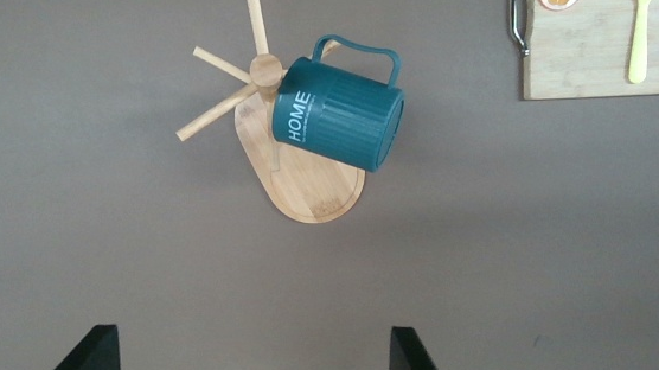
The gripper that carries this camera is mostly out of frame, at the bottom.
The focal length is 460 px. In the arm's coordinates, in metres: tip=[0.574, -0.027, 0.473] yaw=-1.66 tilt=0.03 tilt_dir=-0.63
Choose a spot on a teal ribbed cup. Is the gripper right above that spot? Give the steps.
Teal ribbed cup: at (333, 113)
Going straight down, the gripper lands at: (271, 204)
Error right in the image ≈ 0.056 m
Error up in the image ≈ 0.103 m
Image right, in the arm's axes = (cos(yaw), sin(yaw)) = (cos(-1.66), sin(-1.66)) = (-0.089, -0.996)
Image up, in the arm's axes = (-sin(yaw), cos(yaw)) = (0.996, -0.089)
Move = error right × image right + error up × image up = 0.056 × (-0.089, -0.996) + 0.103 × (0.996, -0.089) = (0.098, -0.065) m
New position = tip + move = (0.574, -0.027) + (0.098, -0.065) = (0.672, -0.092) m
Distance to move = √(0.098² + (-0.065)²) = 0.118 m
Lined up (within 0.02 m)? 0.118 ≥ 0.02, so no
